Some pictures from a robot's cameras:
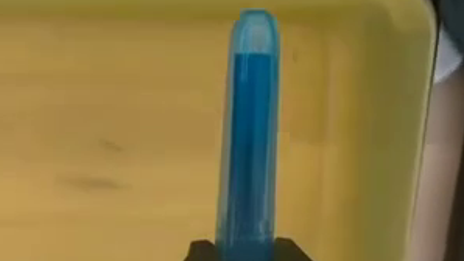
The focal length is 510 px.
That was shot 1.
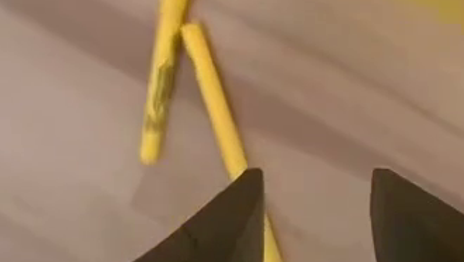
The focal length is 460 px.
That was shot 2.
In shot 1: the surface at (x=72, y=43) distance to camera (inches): 8.8
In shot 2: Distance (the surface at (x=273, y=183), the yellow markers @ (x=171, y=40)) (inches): 3.3
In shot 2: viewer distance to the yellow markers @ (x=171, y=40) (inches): 8.1
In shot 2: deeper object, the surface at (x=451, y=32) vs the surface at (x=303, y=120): surface at (x=303, y=120)
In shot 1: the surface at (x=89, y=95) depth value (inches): 9.0
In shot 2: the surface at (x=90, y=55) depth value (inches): 8.8
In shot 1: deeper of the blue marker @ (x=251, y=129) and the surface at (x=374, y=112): surface at (x=374, y=112)
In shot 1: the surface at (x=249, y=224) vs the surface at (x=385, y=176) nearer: surface at (x=249, y=224)
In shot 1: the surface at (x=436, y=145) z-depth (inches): 10.8
